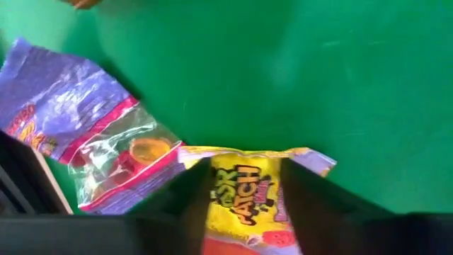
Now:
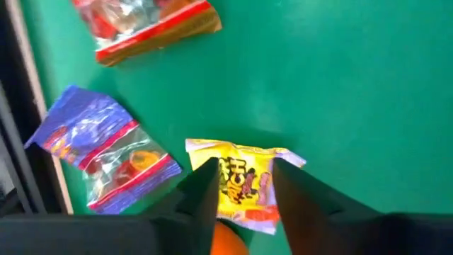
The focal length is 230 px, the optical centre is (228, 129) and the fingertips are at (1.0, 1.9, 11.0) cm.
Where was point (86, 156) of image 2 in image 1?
[69, 147]
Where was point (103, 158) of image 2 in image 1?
[93, 148]
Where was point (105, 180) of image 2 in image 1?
[98, 177]
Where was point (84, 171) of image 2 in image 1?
[69, 166]
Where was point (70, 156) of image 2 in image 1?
[45, 147]
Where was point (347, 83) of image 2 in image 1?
out of view
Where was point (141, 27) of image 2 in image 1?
out of view
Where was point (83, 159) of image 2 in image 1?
[65, 150]
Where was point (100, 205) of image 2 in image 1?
[96, 206]
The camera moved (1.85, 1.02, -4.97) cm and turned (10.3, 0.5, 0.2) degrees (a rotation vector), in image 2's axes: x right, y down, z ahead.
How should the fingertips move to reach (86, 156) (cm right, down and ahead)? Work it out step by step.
Match in image 1: (69, 147)
Lens distortion: small
Without the rotation = (69, 147) rotated by (-10.3, -0.5, -0.2) degrees = (61, 191)
Shift in y = 191 - 156 = 35 px
Pixels from centre = 191 - 129 = 62 px
Depth = (focal length * move down - pixels from centre * move ahead) / shift = (230 * 1.02 - 62 * (-4.97)) / 35 = (234.6 - (-308.14)) / 35 = 542.74 / 35 = 15.5 cm
Right of the camera = (x - centre x) * depth / focal length = (86 - 228) * 15.5 / 230 = -9.6 cm
Down from the camera = (y - centre y) * depth / focal length = (156 - 129) * 15.5 / 230 = 1.8 cm
Offset = (right, down, depth) - fingertips = (-9.6, 1.8, 15.5) - (1.0, 1.9, 11.0) = (-10.6, -0.1, 4.5) cm
Between the fingers? no
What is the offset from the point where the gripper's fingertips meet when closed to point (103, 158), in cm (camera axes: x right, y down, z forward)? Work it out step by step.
Match in image 1: (93, 148)
Lens distortion: small
Without the rotation = (93, 148) rotated by (-10.3, -0.5, -0.2) degrees = (86, 191)
Shift in y = 191 - 158 = 33 px
Pixels from centre = 191 - 129 = 62 px
Depth = (focal length * move down - pixels from centre * move ahead) / shift = (230 * 1.02 - 62 * (-4.97)) / 33 = (234.6 - (-308.14)) / 33 = 542.74 / 33 = 16.4 cm
Right of the camera = (x - centre x) * depth / focal length = (103 - 228) * 16.4 / 230 = -8.9 cm
Down from the camera = (y - centre y) * depth / focal length = (158 - 129) * 16.4 / 230 = 2.1 cm
Offset = (right, down, depth) - fingertips = (-8.9, 2.1, 16.4) - (1.0, 1.9, 11.0) = (-9.9, 0.2, 5.4) cm
Between the fingers? no
